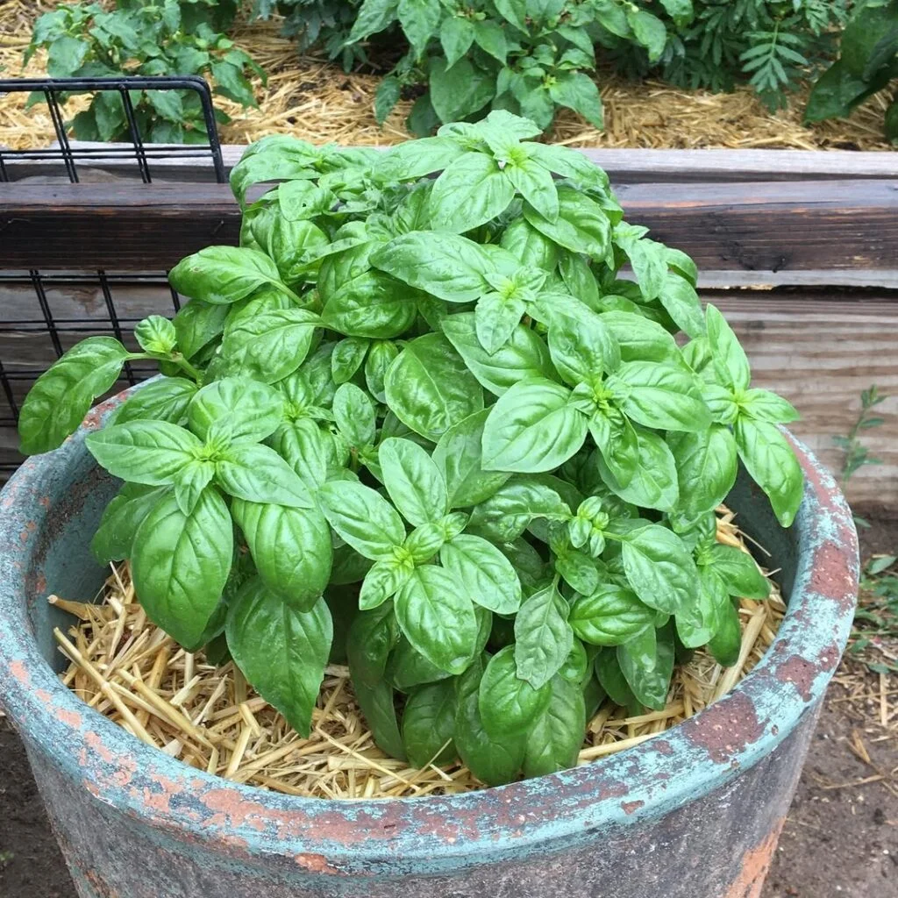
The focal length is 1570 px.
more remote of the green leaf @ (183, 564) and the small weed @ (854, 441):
The small weed
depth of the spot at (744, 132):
138.9cm
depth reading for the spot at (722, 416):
74.2cm
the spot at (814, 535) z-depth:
78.6cm
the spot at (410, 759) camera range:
77.3cm
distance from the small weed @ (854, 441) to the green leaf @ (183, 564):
76.6cm
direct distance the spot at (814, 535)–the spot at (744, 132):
68.8cm
